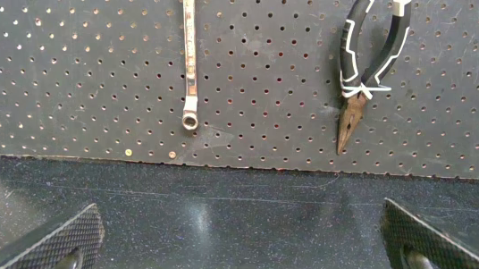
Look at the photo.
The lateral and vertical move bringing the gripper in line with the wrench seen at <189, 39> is 6.1 cm to the left and 0.8 cm up.
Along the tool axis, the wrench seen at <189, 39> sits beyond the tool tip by 22.3 cm.
